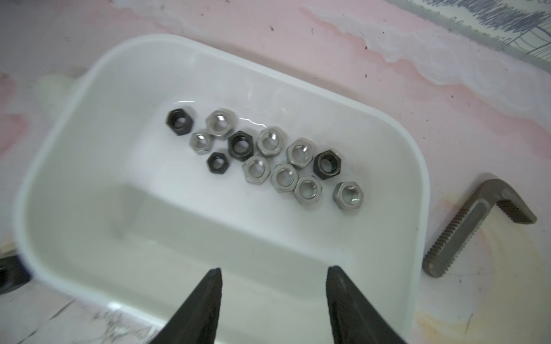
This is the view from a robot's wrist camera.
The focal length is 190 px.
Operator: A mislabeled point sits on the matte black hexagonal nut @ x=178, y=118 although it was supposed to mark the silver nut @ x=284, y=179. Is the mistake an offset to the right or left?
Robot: Left.
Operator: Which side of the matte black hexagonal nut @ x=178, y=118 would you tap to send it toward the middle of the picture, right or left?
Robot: Left.
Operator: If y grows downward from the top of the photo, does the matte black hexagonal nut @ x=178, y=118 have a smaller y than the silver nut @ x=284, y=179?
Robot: Yes.
